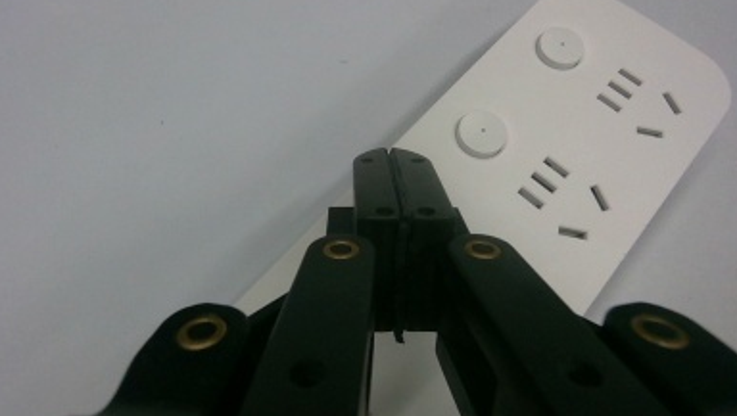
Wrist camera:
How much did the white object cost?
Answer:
The photo can't show its price.
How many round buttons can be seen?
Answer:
Two round buttons can be seen.
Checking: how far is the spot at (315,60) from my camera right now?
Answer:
About 0.169 m
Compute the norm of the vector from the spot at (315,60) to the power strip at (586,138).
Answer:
About 0.105 m
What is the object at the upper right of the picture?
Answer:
It is a white power strip with sockets.
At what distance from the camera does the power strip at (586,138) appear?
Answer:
About 0.127 m
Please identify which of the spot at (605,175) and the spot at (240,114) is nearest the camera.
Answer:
The spot at (605,175)
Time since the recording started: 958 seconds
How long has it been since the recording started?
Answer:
958 seconds.
